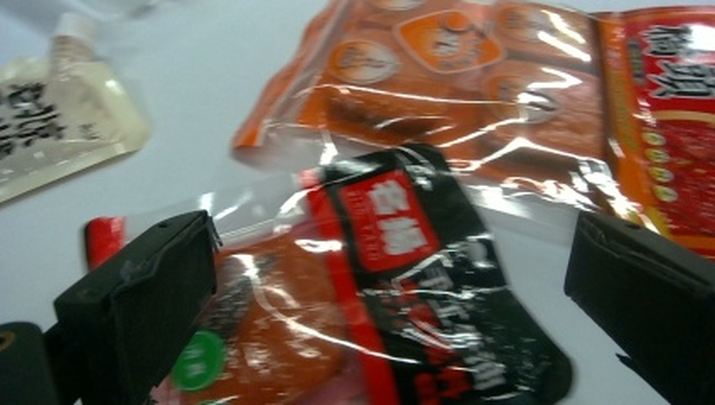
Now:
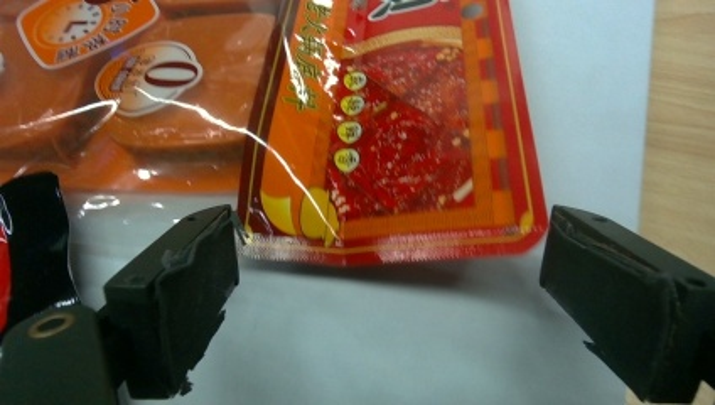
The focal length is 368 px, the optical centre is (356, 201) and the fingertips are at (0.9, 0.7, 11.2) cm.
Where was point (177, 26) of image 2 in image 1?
[520, 65]
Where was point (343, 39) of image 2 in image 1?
[634, 106]
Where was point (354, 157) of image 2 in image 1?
[669, 193]
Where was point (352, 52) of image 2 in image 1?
[648, 118]
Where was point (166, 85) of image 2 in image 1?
[539, 107]
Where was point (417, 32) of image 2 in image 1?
[701, 116]
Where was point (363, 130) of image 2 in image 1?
[674, 175]
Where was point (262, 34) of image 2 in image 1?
[589, 88]
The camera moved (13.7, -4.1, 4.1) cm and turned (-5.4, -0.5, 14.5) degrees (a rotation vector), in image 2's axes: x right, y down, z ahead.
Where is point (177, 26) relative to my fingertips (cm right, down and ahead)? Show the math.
In image 1: (520, 65)
Lens distortion: small
Without the rotation = (520, 65) rotated by (5.4, 0.5, -14.5) degrees = (486, -16)
Disparity in x = 486 - 177 = 309 px
Pixels from centre = 486 - 356 = 130 px
Depth = (focal length · move right - pixels from centre · move ahead) / disparity = (368 · 13.7 - 130 · 4.1) / 309 = (5041.6 - 533) / 309 = 4508.6 / 309 = 14.6 cm
Right of the camera = (x - centre x) · depth / focal length = (177 - 356) · 14.6 / 368 = -7.1 cm
Down from the camera = (y - centre y) · depth / focal length = (26 - 201) · 14.6 / 368 = -6.9 cm
From the fingertips = (right, down, depth) - fingertips = (-7.1, -6.9, 14.6) - (0.9, 0.7, 11.2) = (-8.0, -7.6, 3.4) cm
Is that point where the fingertips would close? no
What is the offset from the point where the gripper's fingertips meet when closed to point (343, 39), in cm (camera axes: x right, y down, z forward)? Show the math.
In image 1: (634, 106)
Lens distortion: small
Without the rotation = (634, 106) rotated by (5.4, 0.5, -14.5) degrees = (611, -4)
Disparity in x = 611 - 343 = 268 px
Pixels from centre = 611 - 356 = 255 px
Depth = (focal length · move right - pixels from centre · move ahead) / disparity = (368 · 13.7 - 255 · 4.1) / 268 = (5041.6 - 1045.5) / 268 = 3996.1 / 268 = 14.9 cm
Right of the camera = (x - centre x) · depth / focal length = (343 - 356) · 14.9 / 368 = -0.5 cm
Down from the camera = (y - centre y) · depth / focal length = (39 - 201) · 14.9 / 368 = -6.6 cm
From the fingertips = (right, down, depth) - fingertips = (-0.5, -6.6, 14.9) - (0.9, 0.7, 11.2) = (-1.4, -7.3, 3.7) cm
Is that point where the fingertips would close? no
